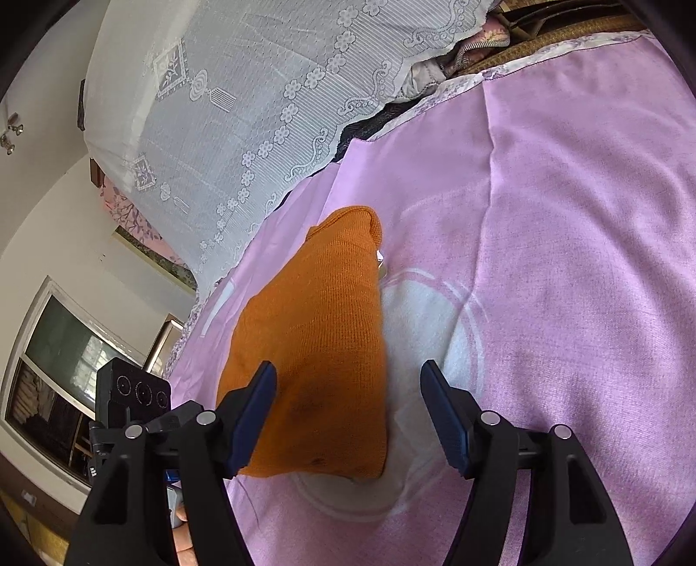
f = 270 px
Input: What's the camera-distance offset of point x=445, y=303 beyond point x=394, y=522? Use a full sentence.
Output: The range offset of point x=445, y=303 beyond point x=394, y=522 is 0.060 m.
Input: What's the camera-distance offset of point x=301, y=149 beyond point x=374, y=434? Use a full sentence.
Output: The range offset of point x=301, y=149 beyond point x=374, y=434 is 0.461 m.
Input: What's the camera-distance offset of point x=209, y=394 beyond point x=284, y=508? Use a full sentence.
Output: The range offset of point x=209, y=394 beyond point x=284, y=508 is 0.194 m.
